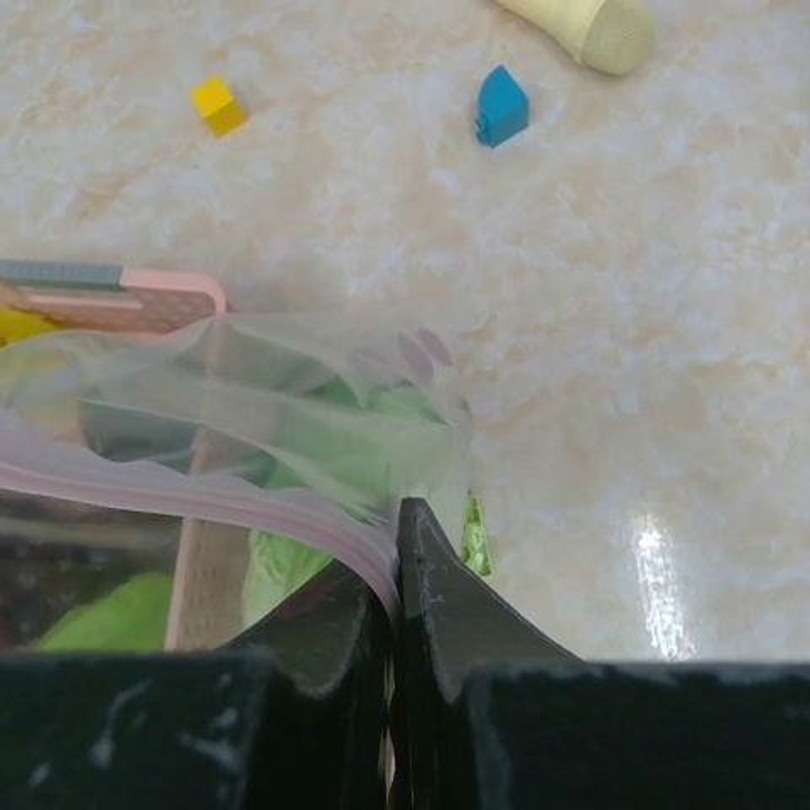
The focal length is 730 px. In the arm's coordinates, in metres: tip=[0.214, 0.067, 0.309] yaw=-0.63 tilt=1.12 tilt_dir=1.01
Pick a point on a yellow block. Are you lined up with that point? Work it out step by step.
Yellow block: at (211, 97)
Where the gripper would land, going straight down: (474, 564)
Offset right in the picture ≈ -0.172 m
Offset up in the picture ≈ 0.308 m
Picture right, in the arm's axes = (cos(yaw), sin(yaw)) = (cos(-0.63), sin(-0.63)) = (0.808, -0.589)
Picture up, in the arm's axes = (-sin(yaw), cos(yaw)) = (0.589, 0.808)
Move = offset right × picture right + offset up × picture up = -0.172 × (0.808, -0.589) + 0.308 × (0.589, 0.808) = (0.042, 0.350) m
Target = tip + move = (0.214, 0.067) + (0.042, 0.350) = (0.256, 0.417) m
Length of the move = √(0.042² + 0.350²) = 0.353 m
Lined up (within 0.02 m)? 0.353 ≥ 0.02, so no
